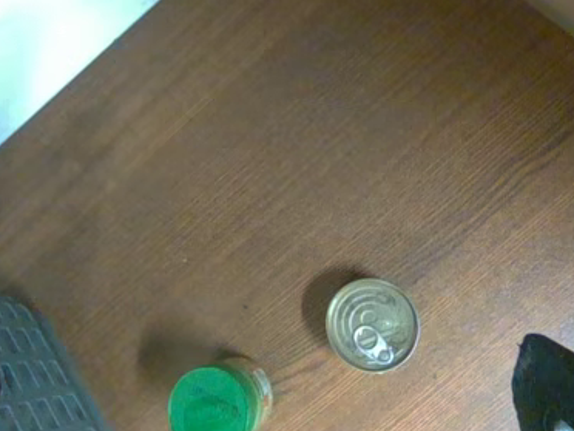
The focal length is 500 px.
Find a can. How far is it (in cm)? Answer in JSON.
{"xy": [371, 325], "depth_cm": 41.6}
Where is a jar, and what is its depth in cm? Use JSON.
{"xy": [215, 407], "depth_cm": 37.9}
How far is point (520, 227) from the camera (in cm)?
43.5
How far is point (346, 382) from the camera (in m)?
0.439
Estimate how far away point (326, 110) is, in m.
0.505
